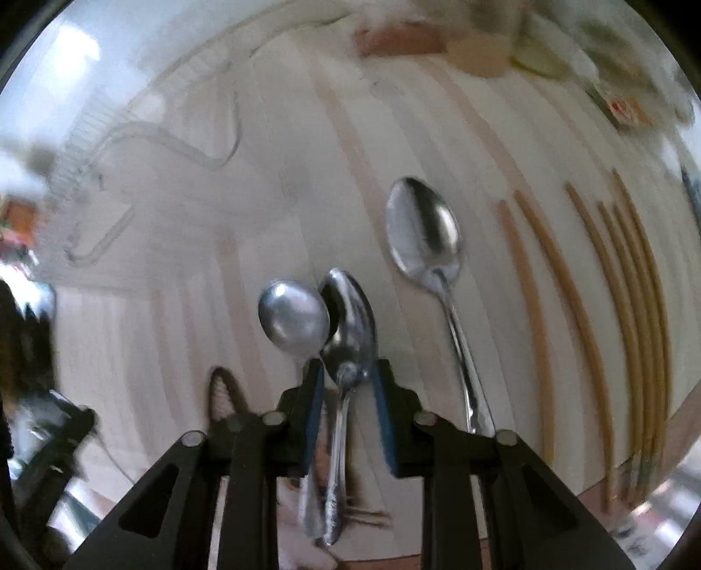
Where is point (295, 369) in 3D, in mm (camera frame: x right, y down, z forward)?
(-25, 34, 117)

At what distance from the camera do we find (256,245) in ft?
0.417

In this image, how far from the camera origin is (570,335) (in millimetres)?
91

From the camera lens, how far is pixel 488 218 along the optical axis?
10.6 cm

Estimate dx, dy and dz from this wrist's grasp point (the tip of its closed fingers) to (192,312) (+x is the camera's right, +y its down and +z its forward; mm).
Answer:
(-89, -27, 2)

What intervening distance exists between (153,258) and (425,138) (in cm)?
18.0

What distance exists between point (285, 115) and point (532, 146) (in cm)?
14.5

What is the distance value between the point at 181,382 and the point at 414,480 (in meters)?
0.134

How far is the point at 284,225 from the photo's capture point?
12.5 cm

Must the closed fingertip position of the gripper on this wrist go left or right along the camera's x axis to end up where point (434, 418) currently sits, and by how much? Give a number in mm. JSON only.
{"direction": "right", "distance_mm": 25}

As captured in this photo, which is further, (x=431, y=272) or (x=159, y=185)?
(x=159, y=185)

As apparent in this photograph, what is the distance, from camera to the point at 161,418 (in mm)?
127

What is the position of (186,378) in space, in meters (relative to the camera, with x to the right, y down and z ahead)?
(-0.093, 0.047, 0.127)

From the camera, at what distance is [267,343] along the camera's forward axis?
0.120m

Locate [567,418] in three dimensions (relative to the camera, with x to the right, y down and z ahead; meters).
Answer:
(0.102, 0.058, 0.086)

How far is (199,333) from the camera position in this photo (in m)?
0.128

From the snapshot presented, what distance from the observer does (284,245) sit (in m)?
0.124

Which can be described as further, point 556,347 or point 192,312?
point 192,312

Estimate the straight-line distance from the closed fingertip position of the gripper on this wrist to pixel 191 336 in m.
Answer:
0.090

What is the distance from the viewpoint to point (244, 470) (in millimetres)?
53

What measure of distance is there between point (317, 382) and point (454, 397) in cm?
5.7

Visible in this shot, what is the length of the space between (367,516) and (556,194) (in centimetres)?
18.7

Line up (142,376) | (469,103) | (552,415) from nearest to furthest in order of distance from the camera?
1. (552,415)
2. (469,103)
3. (142,376)

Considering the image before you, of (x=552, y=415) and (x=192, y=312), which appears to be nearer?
(x=552, y=415)

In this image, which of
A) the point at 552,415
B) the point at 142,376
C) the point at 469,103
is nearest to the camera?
the point at 552,415

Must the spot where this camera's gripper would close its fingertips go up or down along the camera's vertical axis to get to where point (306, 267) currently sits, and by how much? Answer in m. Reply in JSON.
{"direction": "up", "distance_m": 0.049}

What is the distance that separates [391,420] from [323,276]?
68 mm
